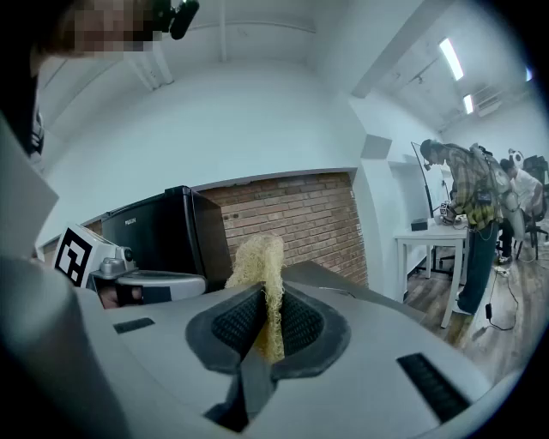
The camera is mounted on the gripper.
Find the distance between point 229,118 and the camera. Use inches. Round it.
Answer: 33 inches
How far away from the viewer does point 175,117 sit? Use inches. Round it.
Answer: 30 inches
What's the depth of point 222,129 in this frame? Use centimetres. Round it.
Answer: 82 centimetres
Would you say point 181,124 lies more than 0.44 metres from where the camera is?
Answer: yes
